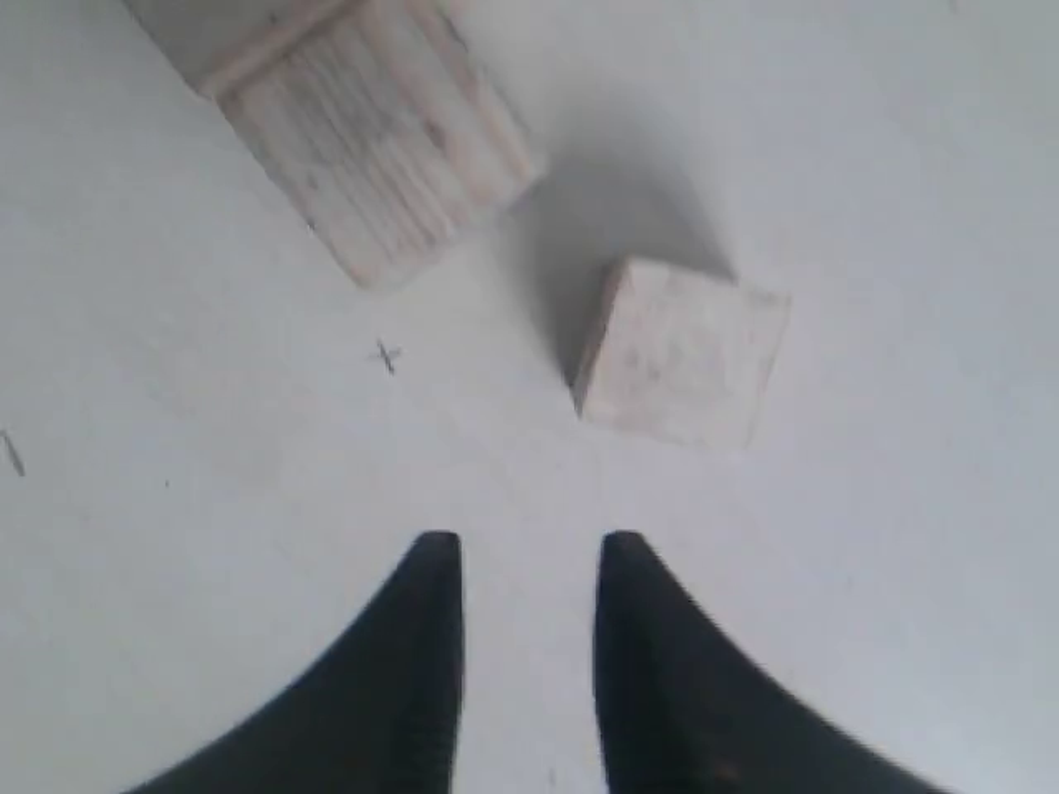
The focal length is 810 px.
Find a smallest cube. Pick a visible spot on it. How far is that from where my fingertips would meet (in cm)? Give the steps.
Where the fingertips would meet: at (537, 594), depth ≈ 12.0 cm
Smallest cube: at (682, 351), depth ≈ 18.1 cm
Forward = object depth - fingertip depth = 18.1 - 12.0 = 6.1 cm
Right of the fingertips ≈ 3.3 cm
Down from the fingertips ≈ -3.7 cm
Total distance = sqrt(forward^2 + right^2 + down^2) = sqrt(6.1^2 + 3.3^2 + (-3.7)^2) = 7.9 cm
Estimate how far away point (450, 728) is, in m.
0.105
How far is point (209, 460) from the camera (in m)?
0.228
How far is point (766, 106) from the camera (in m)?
0.214
